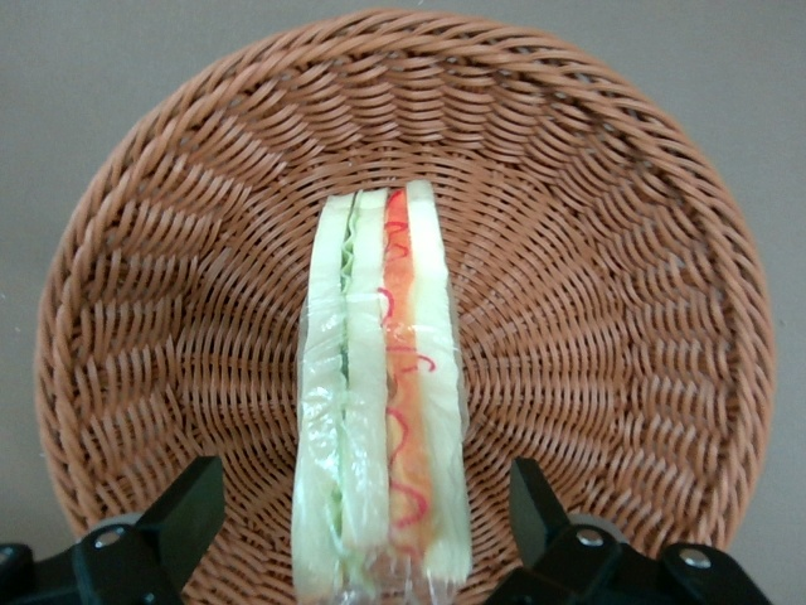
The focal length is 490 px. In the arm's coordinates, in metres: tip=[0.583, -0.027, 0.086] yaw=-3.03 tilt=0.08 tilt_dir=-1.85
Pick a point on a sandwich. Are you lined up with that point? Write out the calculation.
Sandwich: at (382, 402)
Spot straight below the gripper: (370, 465)
Error right in the picture ≈ 0.004 m
Error up in the picture ≈ 0.027 m
Picture right, in the arm's axes = (cos(yaw), sin(yaw)) = (cos(-3.03), sin(-3.03)) = (-0.994, -0.111)
Picture up, in the arm's axes = (-sin(yaw), cos(yaw)) = (0.111, -0.994)
Move = error right * picture right + error up * picture up = 0.004 * (-0.994, -0.111) + 0.027 * (0.111, -0.994) = (-0.001, -0.027) m
Goal = tip + move = (0.583, -0.027) + (-0.001, -0.027) = (0.582, -0.054) m
Distance to move = sqrt((-0.001)^2 + (-0.027)^2) = 0.027 m
Lined up (within 0.02 m)? 0.027 >= 0.02, so no
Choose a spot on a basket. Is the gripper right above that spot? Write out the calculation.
Basket: at (603, 227)
Spot straight below the gripper: (370, 465)
Error right in the picture ≈ 0.106 m
Error up in the picture ≈ 0.083 m
Picture right, in the arm's axes = (cos(yaw), sin(yaw)) = (cos(-3.03), sin(-3.03)) = (-0.994, -0.111)
Picture up, in the arm's axes = (-sin(yaw), cos(yaw)) = (0.111, -0.994)
Move = error right * picture right + error up * picture up = 0.106 * (-0.994, -0.111) + 0.083 * (0.111, -0.994) = (-0.096, -0.094) m
Goal = tip + move = (0.583, -0.027) + (-0.096, -0.094) = (0.487, -0.121) m
Distance to move = sqrt((-0.096)^2 + (-0.094)^2) = 0.134 m
Lined up (within 0.02 m)? 0.134 >= 0.02, so no
